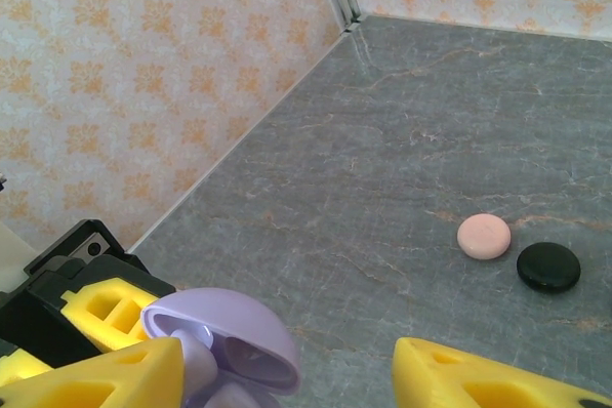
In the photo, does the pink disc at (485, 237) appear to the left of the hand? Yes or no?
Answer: no
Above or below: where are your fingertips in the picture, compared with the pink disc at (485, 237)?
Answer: below
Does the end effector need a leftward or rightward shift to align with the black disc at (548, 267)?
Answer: right
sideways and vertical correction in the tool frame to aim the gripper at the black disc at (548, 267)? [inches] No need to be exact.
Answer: right by 9 inches / down by 5 inches
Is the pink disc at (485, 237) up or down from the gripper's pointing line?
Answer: down
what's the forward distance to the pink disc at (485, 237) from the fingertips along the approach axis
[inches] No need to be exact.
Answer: 11 inches
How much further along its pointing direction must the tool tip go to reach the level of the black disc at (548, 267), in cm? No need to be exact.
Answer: 23 centimetres
